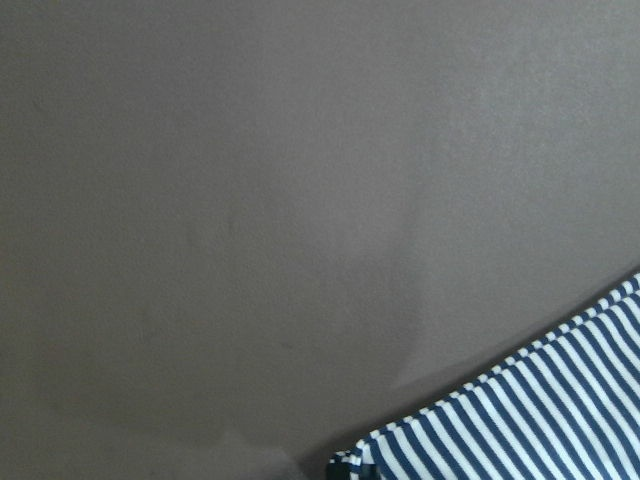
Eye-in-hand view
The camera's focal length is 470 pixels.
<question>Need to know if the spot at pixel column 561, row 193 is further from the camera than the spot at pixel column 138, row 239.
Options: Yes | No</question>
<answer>Yes</answer>
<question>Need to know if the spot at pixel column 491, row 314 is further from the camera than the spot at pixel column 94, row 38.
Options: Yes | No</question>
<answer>Yes</answer>
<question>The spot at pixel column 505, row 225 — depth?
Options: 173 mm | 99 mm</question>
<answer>173 mm</answer>
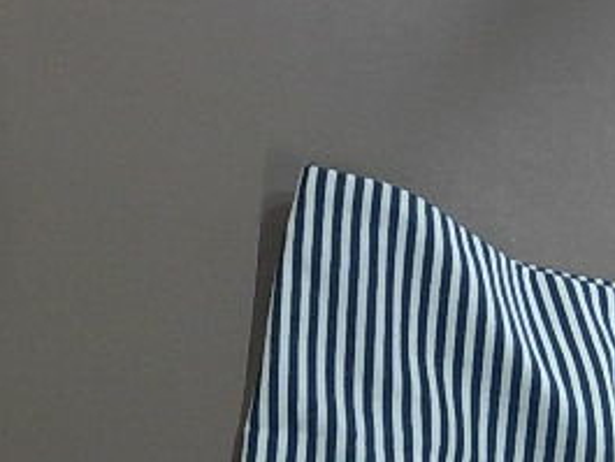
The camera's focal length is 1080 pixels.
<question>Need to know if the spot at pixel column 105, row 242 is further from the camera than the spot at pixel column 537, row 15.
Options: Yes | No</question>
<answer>No</answer>
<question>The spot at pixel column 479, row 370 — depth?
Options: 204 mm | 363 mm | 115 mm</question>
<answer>363 mm</answer>
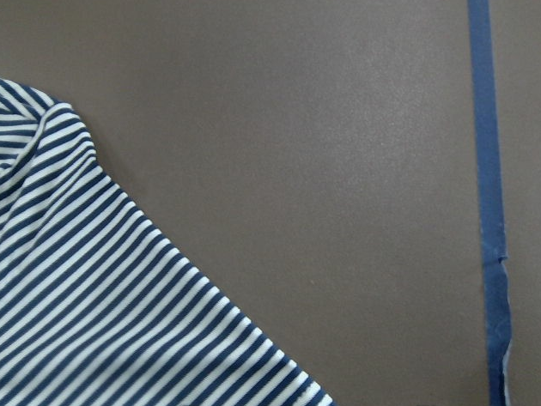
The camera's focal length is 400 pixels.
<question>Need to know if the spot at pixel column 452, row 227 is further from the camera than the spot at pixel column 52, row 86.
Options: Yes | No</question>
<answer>No</answer>
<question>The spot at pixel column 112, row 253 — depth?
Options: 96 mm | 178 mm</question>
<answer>178 mm</answer>
